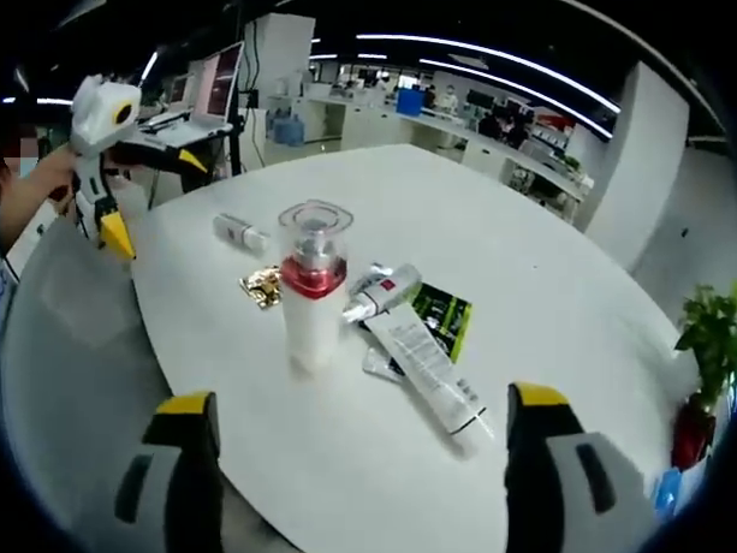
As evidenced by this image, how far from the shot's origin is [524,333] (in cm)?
31.7

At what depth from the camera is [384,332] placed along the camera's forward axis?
0.858ft

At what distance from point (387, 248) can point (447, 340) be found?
0.618 ft

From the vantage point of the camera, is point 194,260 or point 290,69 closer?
point 194,260

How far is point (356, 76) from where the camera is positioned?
4212 mm

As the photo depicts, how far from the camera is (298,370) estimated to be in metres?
0.236

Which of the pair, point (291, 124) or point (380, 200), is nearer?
point (380, 200)

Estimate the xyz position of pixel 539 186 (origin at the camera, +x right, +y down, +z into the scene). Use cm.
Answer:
(199.3, -104.5, 232.6)

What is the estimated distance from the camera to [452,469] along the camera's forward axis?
177 mm

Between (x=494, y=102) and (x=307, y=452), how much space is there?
5653 millimetres

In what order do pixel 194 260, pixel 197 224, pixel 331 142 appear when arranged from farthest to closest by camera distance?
pixel 331 142
pixel 197 224
pixel 194 260

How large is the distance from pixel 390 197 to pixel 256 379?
1.549 ft

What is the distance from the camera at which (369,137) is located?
2.566 m

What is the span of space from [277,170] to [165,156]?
1.431ft

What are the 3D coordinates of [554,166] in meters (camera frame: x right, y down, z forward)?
(2.474, -1.457, 2.440)

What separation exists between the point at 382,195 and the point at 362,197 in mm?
56

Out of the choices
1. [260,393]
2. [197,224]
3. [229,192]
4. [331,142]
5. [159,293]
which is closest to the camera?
[260,393]

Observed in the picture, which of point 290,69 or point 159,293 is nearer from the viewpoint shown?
point 159,293

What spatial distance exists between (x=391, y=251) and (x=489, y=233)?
0.895 feet

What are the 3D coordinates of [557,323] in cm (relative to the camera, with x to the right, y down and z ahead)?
(32.7, 8.1, 34.3)

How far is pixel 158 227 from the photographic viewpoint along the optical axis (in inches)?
14.51

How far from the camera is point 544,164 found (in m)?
2.505

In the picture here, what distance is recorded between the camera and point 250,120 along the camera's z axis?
5.188 feet
